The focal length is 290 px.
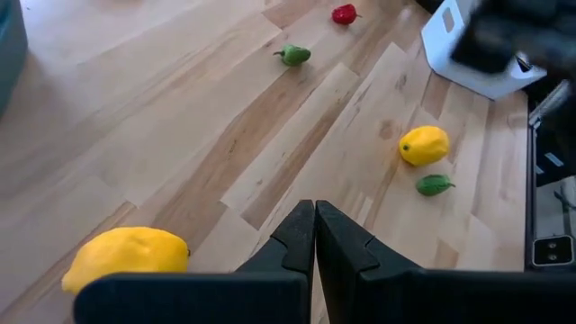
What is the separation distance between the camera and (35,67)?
24.7 cm

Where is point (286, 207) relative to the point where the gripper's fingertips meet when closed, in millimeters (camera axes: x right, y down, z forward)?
(-13, 23, 174)

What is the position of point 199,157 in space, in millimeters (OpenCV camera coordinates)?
(-84, -6, 270)

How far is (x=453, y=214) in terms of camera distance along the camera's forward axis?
371 mm

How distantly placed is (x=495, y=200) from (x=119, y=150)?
0.480 metres

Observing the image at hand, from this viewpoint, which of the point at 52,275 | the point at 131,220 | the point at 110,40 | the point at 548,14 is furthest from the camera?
the point at 110,40

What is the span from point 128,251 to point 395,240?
257 mm

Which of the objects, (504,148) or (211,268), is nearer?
(211,268)

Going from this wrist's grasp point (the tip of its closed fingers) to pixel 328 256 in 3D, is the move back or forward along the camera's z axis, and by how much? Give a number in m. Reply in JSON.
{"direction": "back", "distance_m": 0.029}

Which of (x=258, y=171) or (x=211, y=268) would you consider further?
(x=258, y=171)

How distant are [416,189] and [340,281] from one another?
1.080ft

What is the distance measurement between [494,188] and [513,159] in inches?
4.08

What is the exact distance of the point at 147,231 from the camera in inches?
7.49

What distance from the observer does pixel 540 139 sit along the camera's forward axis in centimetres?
65.5

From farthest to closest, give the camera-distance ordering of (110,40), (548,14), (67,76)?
(110,40) → (67,76) → (548,14)

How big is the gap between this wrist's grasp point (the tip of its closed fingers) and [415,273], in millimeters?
70

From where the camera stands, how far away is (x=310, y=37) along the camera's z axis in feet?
1.372

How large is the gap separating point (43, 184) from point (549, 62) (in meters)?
0.326

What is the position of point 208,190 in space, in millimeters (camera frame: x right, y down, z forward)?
(-73, 23, 260)

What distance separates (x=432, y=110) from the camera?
0.458m

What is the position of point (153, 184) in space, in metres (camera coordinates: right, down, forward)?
(-0.114, 0.016, 0.244)

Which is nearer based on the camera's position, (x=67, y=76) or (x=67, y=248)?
(x=67, y=248)

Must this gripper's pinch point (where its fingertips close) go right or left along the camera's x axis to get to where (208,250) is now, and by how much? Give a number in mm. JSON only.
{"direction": "left", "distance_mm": 77}

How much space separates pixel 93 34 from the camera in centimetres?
28.2

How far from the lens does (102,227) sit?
0.707 feet

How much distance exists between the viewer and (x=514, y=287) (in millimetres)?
35

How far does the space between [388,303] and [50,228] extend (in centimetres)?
24.3
